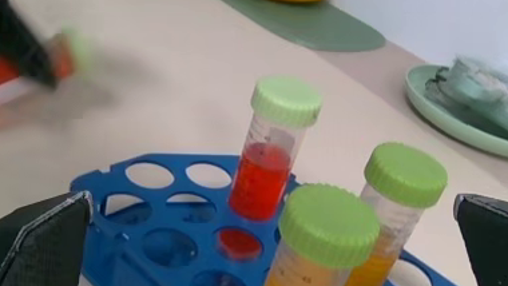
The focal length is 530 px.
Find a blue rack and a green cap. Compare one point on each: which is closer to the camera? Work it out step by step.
Blue rack: at (157, 262), depth ≈ 26.2 cm
Green cap: at (329, 226), depth ≈ 17.7 cm
Comparison: 17.7 < 26.2
Answer: green cap
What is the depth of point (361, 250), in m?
0.174
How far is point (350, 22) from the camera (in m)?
0.819
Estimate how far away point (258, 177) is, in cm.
27.8
